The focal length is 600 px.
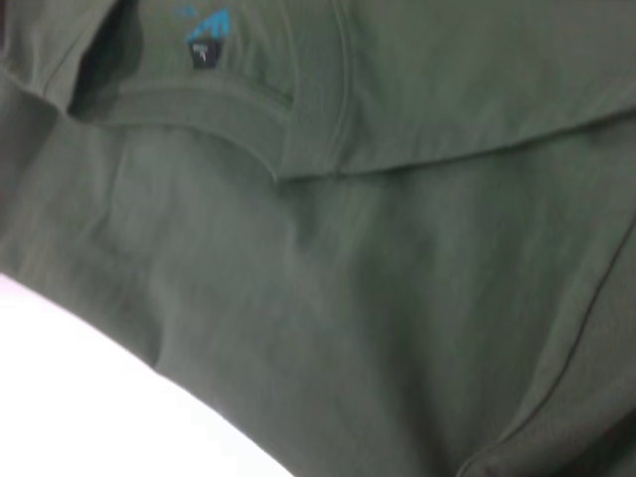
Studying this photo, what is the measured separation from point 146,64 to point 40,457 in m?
0.221

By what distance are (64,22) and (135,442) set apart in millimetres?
253

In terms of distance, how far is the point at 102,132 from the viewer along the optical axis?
0.344 metres

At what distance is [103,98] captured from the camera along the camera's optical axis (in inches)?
13.65

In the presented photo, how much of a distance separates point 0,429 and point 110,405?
3.74 inches

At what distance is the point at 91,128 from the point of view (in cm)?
34.9

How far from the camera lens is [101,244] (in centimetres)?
31.6

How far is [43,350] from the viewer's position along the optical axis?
34.1 centimetres

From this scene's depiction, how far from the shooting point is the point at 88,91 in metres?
0.352

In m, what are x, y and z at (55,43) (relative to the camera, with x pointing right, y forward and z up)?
(-0.163, 0.369, 0.120)

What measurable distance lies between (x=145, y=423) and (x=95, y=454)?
38 mm

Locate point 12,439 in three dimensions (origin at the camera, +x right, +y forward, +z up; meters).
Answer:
(-0.175, 0.342, -0.112)

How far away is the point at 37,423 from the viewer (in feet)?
1.090

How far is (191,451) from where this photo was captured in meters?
0.272

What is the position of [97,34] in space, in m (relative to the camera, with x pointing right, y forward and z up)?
(-0.130, 0.350, 0.119)

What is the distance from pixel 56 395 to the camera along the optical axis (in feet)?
1.077
